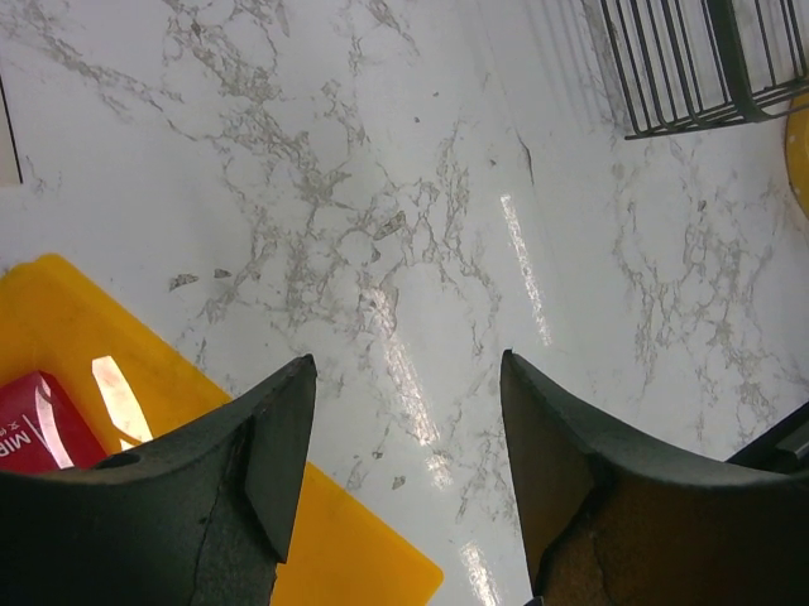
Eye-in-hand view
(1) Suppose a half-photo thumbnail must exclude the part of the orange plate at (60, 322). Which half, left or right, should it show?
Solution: right
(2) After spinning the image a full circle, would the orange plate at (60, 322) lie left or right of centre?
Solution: left
